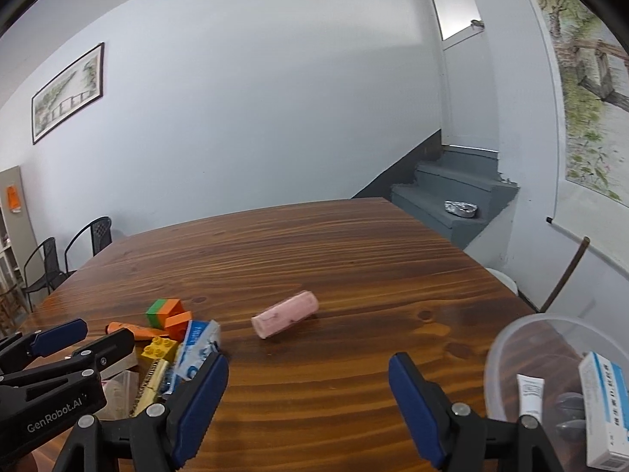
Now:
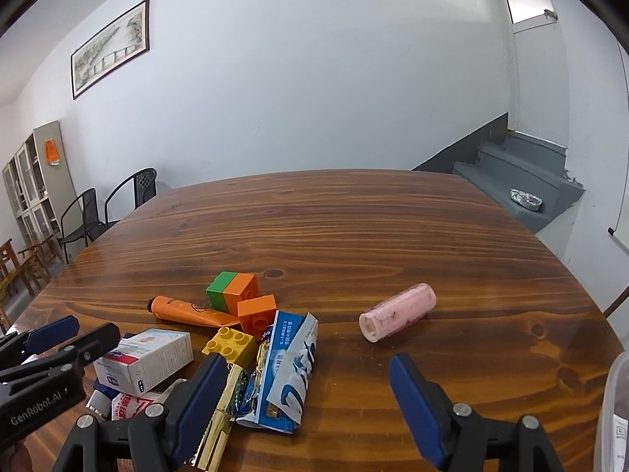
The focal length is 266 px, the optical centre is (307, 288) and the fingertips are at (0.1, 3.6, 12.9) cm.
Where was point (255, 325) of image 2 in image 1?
[179, 333]
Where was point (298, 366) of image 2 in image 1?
[202, 355]
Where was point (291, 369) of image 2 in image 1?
[196, 357]
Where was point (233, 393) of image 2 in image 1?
[161, 379]
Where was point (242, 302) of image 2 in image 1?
[168, 318]
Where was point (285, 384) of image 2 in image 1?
[190, 365]
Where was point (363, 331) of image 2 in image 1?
[257, 331]
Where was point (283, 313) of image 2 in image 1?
[195, 322]
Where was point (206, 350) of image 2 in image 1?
[144, 353]
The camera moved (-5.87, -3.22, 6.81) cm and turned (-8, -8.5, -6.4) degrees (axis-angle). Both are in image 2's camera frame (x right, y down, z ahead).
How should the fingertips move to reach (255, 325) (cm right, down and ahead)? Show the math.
Same point in image 1: (179, 333)
Lens distortion: too large to triangulate
Depth by eye ≈ 21.0 cm
Right of the camera = (x - centre x) * depth / focal length = (255 - 307) * 21.0 / 266 = -4.1 cm
Down from the camera = (y - centre y) * depth / focal length = (325 - 288) * 21.0 / 266 = 2.9 cm
From the fingertips = (right, down, depth) - fingertips = (-4.1, 2.9, 21.0) - (0.1, 3.6, 12.9) = (-4.2, -0.7, 8.1) cm
Between the fingers? no
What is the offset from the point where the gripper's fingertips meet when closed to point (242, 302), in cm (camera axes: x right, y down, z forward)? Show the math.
Same point in image 1: (168, 318)
Lens distortion: large, but it mostly cancels out here
With the camera's turn undone = (168, 318) rotated by (8, 8.5, 6.4) degrees = (215, 267)
Parallax in y = 267 - 302 = -35 px
Pixels from centre = 267 - 288 = -21 px
Depth = (focal length * move down - pixels from centre * move ahead) / parallax = (266 * (-3.22) - (-21) * 6.81) / (-35) = (-856.52 - (-143.01)) / (-35) = -713.51 / (-35) = 20.4 cm
Right of the camera = (x - centre x) * depth / focal length = (242 - 307) * 20.4 / 266 = -5.0 cm
Down from the camera = (y - centre y) * depth / focal length = (302 - 288) * 20.4 / 266 = 1.1 cm
From the fingertips = (right, down, depth) - fingertips = (-5.0, 1.1, 20.4) - (0.1, 3.6, 12.9) = (-5.1, -2.5, 7.5) cm
Between the fingers? no
